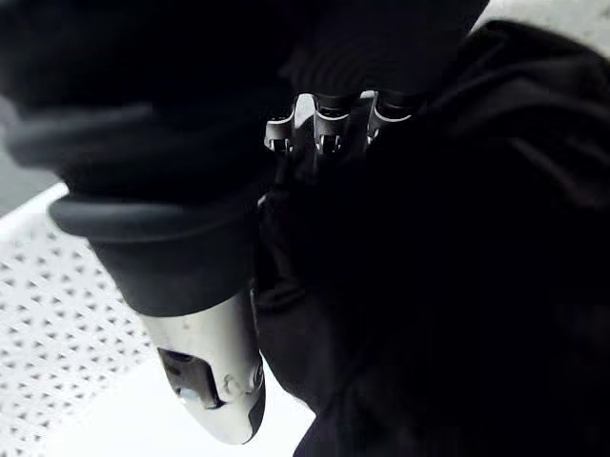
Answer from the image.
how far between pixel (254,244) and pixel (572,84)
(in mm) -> About 196mm.
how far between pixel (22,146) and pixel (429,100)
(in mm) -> About 178mm.
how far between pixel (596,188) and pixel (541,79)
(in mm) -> About 65mm.
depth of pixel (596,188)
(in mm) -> About 136mm.
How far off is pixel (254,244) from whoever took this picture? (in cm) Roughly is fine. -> About 6cm.
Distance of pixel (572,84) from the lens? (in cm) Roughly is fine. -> About 15cm.
